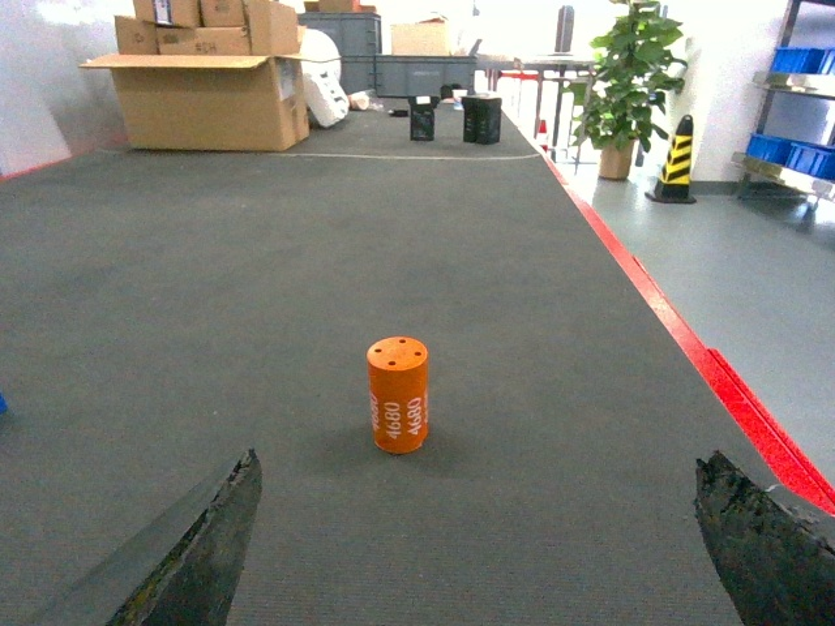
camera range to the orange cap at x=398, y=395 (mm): 375
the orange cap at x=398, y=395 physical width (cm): 4
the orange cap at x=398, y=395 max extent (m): 0.09
